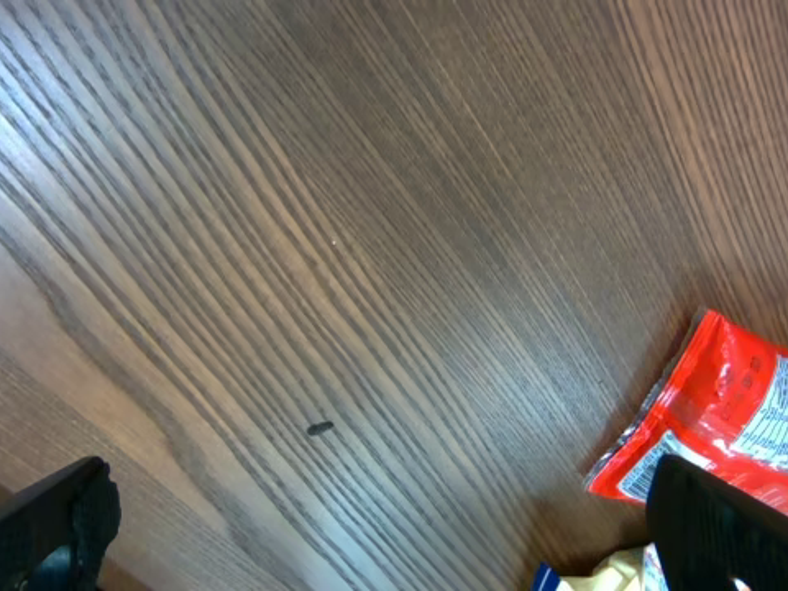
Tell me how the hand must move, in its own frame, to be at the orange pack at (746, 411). 6.4 inches to the right, 3.1 inches down, 4.8 inches forward
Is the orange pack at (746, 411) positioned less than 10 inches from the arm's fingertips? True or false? True
